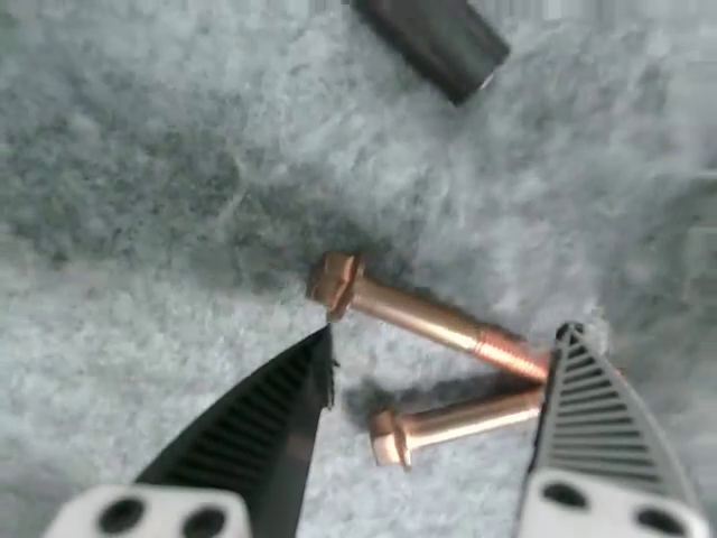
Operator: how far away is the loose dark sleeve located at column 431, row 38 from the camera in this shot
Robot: 4.5 inches
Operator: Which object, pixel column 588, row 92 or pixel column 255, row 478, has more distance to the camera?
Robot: pixel column 588, row 92
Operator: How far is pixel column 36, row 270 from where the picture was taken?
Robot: 5.3 inches
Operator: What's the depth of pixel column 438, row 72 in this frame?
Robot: 4.7 inches
